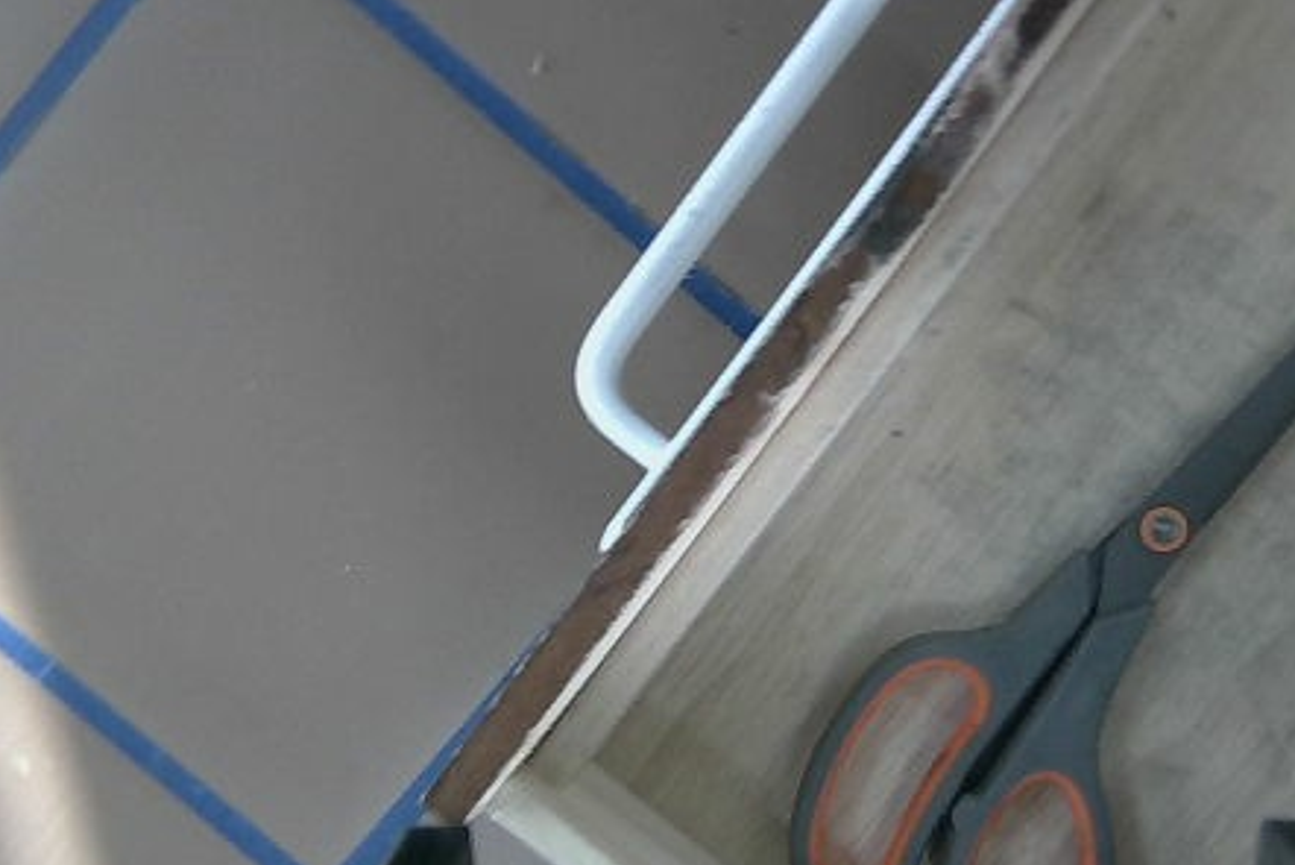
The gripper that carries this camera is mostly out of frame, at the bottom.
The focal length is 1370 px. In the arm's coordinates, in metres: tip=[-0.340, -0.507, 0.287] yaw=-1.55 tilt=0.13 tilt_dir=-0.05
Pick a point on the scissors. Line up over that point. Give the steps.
Scissors: pixel (962, 749)
Where the gripper would land: (829, 622)
Offset right in the image ~ 0.028 m
Offset up in the image ~ -0.028 m
Image right, in the arm's axes = (cos(yaw), sin(yaw)) = (cos(-1.55), sin(-1.55)) = (0.021, -1.000)
Image up, in the arm's axes = (-sin(yaw), cos(yaw)) = (1.000, 0.021)
Move = offset right * image right + offset up * image up = 0.028 * (0.021, -1.000) + (-0.028) * (1.000, 0.021) = (-0.027, -0.029) m
New position = tip + move = (-0.340, -0.507) + (-0.027, -0.029) = (-0.367, -0.536) m
Distance to move = sqrt((-0.027)**2 + (-0.029)**2) = 0.040 m
Lined up before moving (within 0.02 m)? 0.040 >= 0.02, so no
